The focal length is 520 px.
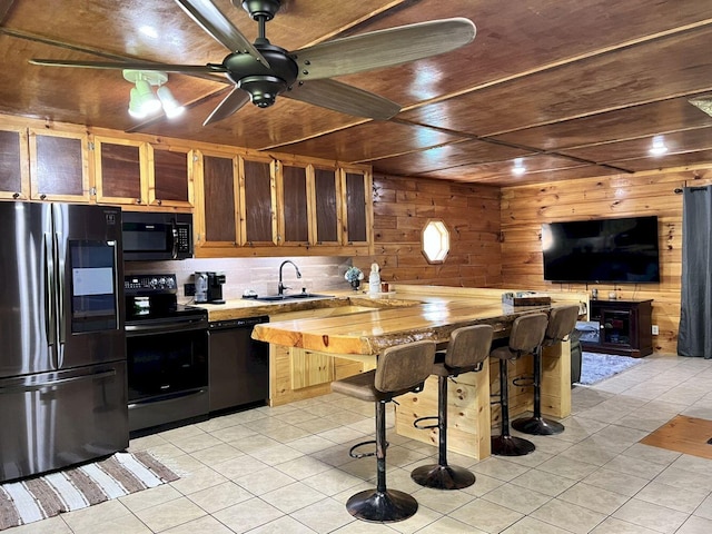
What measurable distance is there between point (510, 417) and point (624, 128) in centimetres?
251

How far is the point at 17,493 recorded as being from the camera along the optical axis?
3049 millimetres

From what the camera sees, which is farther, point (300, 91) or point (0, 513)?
point (0, 513)

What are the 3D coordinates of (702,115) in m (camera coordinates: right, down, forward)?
(2.56, -1.12, 3.87)

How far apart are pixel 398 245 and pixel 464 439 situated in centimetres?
343

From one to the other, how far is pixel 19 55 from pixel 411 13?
1.89 metres

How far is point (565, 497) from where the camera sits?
2846 millimetres

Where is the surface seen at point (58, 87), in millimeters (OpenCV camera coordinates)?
(-1712, -1034, 3016)

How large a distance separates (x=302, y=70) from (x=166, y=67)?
1.57 feet

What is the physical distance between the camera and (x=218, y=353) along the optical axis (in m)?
4.33

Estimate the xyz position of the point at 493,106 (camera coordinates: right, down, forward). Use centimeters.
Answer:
(93, -109, 354)

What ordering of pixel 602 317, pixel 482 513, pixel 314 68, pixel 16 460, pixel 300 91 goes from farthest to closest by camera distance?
pixel 602 317
pixel 16 460
pixel 482 513
pixel 300 91
pixel 314 68

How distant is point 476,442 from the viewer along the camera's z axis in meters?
3.40

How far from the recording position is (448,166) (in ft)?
19.7

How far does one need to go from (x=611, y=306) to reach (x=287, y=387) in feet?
13.9

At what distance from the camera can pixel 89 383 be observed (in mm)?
3475

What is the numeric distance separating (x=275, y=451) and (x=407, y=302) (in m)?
1.86

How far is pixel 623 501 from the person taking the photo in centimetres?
280

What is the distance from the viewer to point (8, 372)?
318cm

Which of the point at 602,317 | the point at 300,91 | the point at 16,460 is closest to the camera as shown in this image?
the point at 300,91

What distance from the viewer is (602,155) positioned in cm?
546

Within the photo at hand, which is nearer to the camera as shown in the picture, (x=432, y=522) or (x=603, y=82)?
(x=432, y=522)
